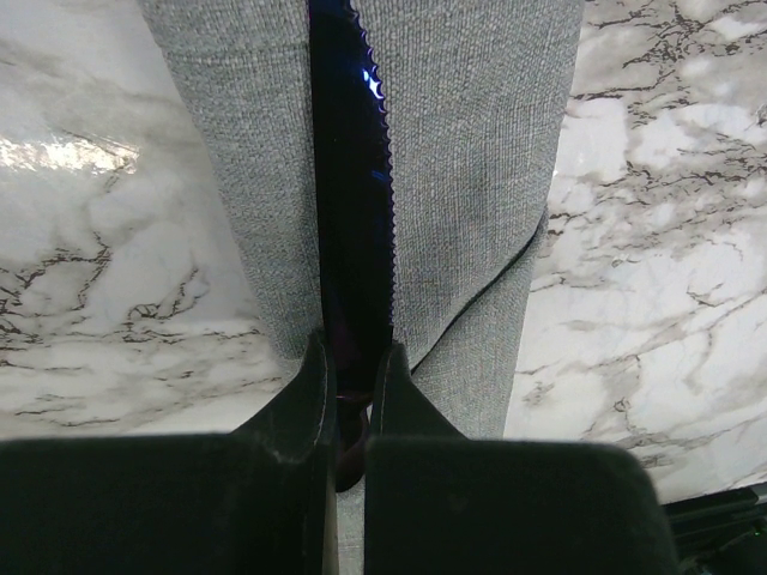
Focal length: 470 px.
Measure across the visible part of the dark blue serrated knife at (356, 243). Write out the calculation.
Actual size ≈ 1.9 cm
Edge pixels: (320, 245), (393, 242)
Apparent size = √((393 - 320)² + (245 - 242)²) = 73 px
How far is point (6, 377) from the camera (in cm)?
14.5
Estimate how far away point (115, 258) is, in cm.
13.3
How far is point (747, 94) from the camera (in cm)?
15.8
